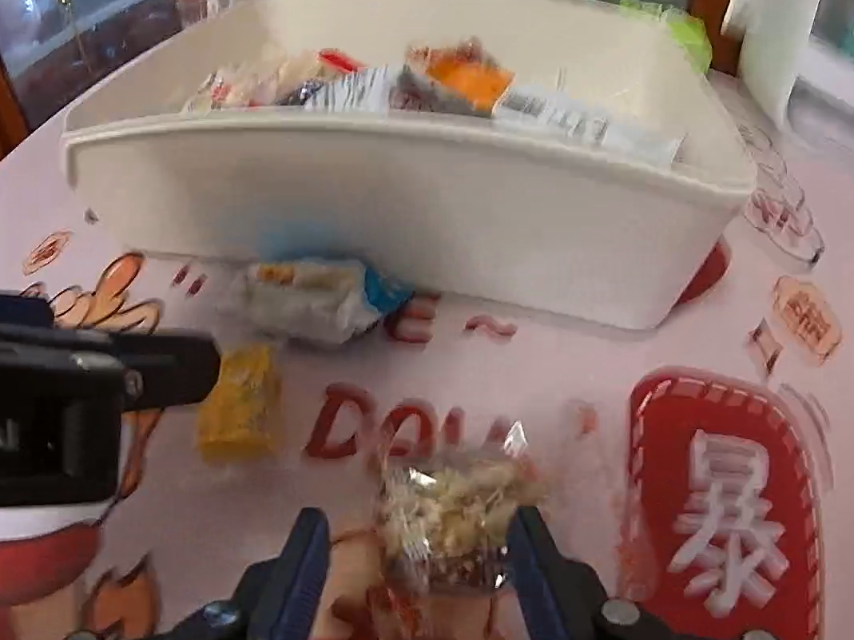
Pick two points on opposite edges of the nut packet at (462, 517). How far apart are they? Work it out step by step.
Real size ≈ 4.6 cm
Edges: (381, 540), (539, 497)
Size in pixels = sqrt((539 - 381)^2 + (540 - 497)^2) = 164 px
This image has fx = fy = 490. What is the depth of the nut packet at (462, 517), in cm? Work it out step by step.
Depth = focal length * real size / size in pixels = 490 * 4.6 / 164 = 13.7 cm
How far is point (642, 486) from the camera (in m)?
0.162
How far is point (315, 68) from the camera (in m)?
0.245
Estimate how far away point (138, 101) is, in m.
0.218
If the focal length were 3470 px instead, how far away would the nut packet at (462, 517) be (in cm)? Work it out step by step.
Depth = focal length * real size / size in pixels = 3470 * 4.6 / 164 = 97.3 cm
